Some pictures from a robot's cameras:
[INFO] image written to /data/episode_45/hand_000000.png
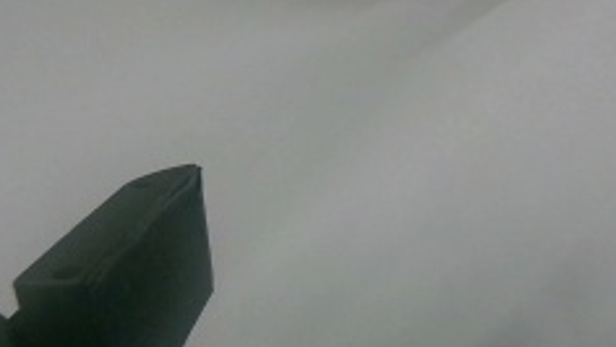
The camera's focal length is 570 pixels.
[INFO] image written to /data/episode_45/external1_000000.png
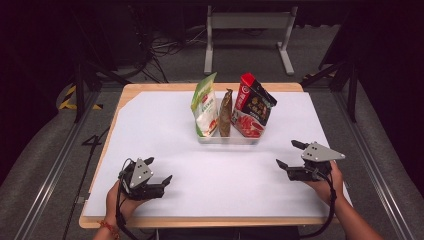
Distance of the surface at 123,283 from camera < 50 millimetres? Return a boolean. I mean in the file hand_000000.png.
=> false
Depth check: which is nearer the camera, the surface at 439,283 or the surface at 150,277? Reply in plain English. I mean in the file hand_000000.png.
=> Between the surface at 439,283 and the surface at 150,277, the one that comes first in depth is the surface at 150,277.
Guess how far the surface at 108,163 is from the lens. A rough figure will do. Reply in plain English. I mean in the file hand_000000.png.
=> The surface at 108,163 appears at a camera distance of 218 millimetres.
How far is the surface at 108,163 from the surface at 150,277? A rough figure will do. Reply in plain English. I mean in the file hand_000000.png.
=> The segment joining the surface at 108,163 and the surface at 150,277 has a length of 145 millimetres.
